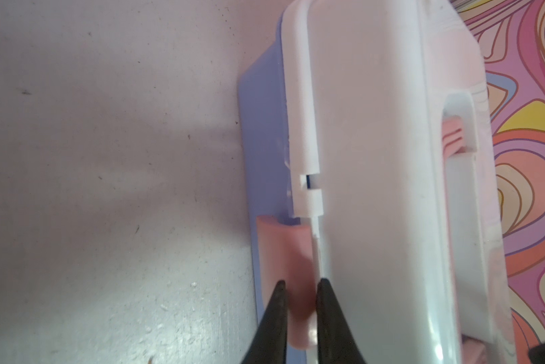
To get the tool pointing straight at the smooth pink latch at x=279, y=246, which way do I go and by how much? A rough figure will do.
Move the gripper 9 mm to the left and 13 mm up.

